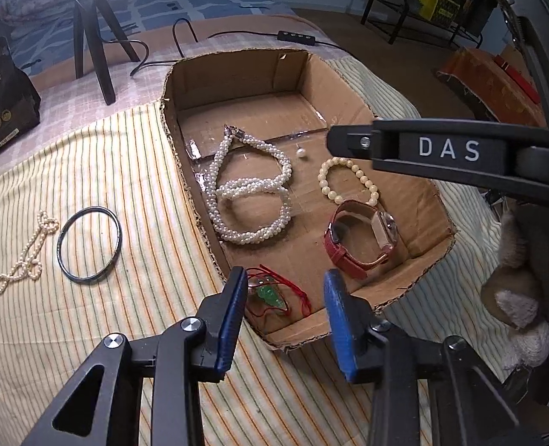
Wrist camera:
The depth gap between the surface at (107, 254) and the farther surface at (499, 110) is 77.3 cm.
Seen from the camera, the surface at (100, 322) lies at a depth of 16.0 cm.
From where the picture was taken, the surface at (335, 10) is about 149.7 cm away.
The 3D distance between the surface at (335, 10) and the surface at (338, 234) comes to 212.9 cm.
